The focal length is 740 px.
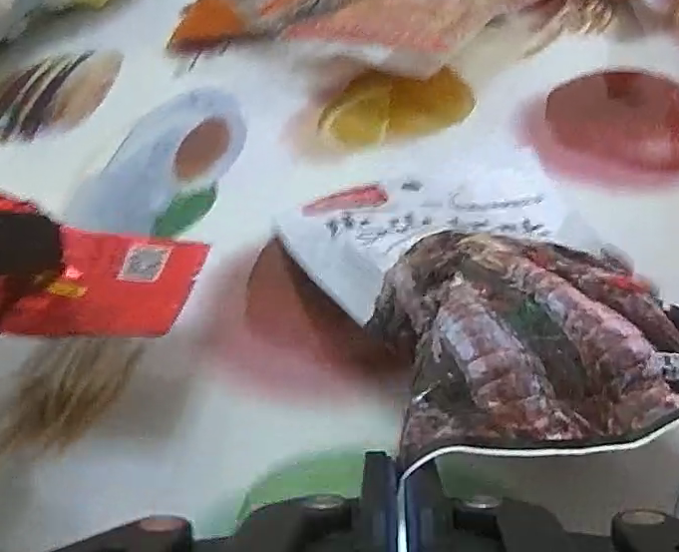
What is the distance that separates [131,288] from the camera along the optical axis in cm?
22.9

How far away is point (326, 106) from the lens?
36.3 centimetres

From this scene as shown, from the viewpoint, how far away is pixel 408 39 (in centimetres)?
34.6

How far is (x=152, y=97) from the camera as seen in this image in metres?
0.39

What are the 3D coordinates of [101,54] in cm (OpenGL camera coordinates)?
(-15.3, 14.1, -44.2)

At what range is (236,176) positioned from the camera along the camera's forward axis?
0.33m

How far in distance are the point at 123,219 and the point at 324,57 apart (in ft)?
0.48

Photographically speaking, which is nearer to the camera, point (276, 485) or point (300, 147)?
point (276, 485)

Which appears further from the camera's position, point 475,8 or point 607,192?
point 475,8

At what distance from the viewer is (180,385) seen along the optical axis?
25.3cm

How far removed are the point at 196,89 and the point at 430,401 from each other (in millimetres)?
291

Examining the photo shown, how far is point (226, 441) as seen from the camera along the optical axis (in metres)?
0.23

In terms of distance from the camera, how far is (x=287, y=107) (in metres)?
0.36

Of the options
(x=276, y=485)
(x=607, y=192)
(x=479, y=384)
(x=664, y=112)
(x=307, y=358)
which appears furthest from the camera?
(x=664, y=112)

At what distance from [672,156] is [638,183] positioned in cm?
2.7

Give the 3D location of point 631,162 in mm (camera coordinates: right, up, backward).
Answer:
(128, 51, -308)

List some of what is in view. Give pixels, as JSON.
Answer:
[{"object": "dark printed pouch", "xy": [539, 353]}]

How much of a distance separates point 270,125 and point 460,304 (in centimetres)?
21.4
